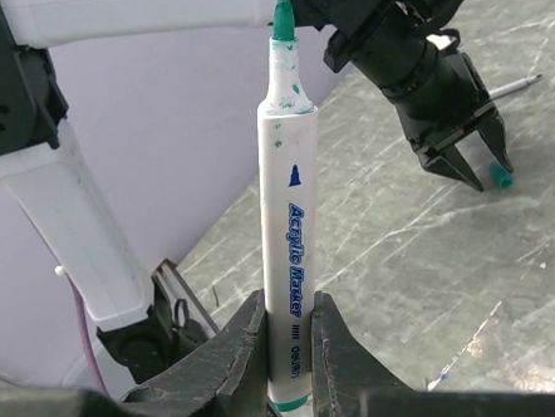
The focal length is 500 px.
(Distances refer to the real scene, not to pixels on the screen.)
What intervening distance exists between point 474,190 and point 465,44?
279 millimetres

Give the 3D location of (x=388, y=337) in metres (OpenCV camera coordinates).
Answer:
(0.105, 0.121, 0.453)

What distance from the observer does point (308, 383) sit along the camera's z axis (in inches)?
5.01

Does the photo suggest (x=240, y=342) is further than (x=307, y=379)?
No

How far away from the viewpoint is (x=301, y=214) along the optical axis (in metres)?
0.112

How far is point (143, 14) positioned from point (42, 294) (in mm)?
561

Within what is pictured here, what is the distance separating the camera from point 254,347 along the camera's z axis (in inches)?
3.89

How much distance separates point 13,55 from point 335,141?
1.563 feet

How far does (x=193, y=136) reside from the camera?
31.60 inches

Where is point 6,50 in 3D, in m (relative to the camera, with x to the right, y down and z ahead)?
(-0.174, -0.101, 0.335)

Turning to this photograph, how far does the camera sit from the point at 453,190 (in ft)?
1.701

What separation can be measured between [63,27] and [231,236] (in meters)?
0.453

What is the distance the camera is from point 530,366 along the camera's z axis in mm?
351

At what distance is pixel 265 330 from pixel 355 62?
1.068 feet

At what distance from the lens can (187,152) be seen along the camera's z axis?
31.72 inches

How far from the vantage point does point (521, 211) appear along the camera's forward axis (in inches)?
17.48

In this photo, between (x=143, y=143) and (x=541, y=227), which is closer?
(x=541, y=227)

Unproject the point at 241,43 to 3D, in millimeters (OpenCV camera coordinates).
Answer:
(-55, -258, 796)

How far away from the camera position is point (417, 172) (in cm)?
57.4

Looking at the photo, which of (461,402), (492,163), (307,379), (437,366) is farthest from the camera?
(492,163)

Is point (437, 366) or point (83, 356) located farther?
point (83, 356)

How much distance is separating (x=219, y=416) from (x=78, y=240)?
1.314 ft

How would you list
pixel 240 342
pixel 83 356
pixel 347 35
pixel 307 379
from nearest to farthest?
pixel 240 342 → pixel 307 379 → pixel 347 35 → pixel 83 356
